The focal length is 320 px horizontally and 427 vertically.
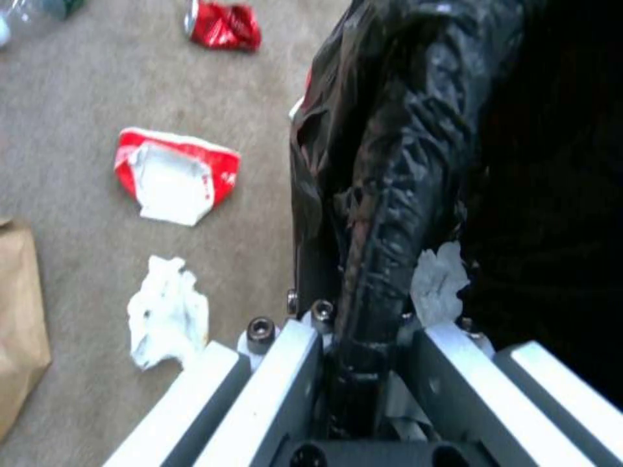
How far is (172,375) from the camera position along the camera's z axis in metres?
0.359

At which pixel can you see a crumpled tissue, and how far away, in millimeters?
[167, 313], 370 millimeters

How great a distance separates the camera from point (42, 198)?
0.380 m

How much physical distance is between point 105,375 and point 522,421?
0.385 m

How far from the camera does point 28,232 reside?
338mm

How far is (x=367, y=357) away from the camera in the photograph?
9.3 centimetres

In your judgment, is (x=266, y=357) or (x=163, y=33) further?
(x=163, y=33)

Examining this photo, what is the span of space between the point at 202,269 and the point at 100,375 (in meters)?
0.139

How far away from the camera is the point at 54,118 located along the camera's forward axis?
16.57 inches

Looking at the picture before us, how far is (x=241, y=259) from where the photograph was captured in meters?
0.438

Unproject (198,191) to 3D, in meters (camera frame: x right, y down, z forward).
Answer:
(-0.147, -0.041, 0.423)

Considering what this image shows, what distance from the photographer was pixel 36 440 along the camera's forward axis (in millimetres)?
301

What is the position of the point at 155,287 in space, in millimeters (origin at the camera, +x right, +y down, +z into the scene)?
(-184, 49, 380)

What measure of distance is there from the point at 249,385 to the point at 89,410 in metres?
0.334

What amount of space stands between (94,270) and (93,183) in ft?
0.302

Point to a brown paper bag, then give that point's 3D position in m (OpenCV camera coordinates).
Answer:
(19, 311), at (-0.284, 0.059, 0.311)

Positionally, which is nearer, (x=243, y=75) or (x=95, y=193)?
(x=95, y=193)

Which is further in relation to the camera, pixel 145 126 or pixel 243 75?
pixel 243 75

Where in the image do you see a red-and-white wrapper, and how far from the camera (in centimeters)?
(174,176), 41.1 centimeters

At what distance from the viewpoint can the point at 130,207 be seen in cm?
41.2
